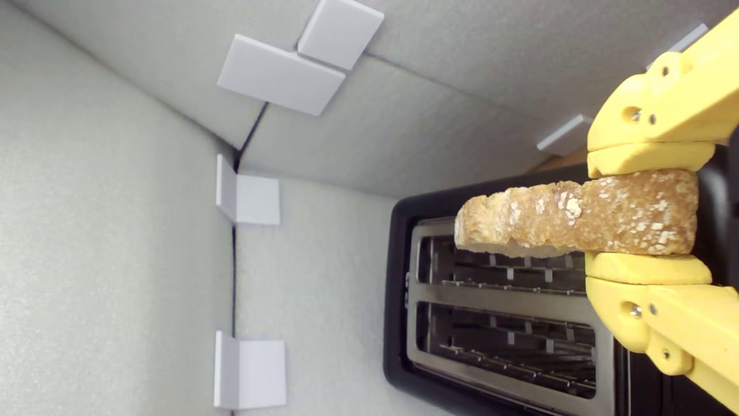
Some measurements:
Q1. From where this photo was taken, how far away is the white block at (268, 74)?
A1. 45.1 centimeters

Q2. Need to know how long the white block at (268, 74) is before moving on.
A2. 11.7 centimeters

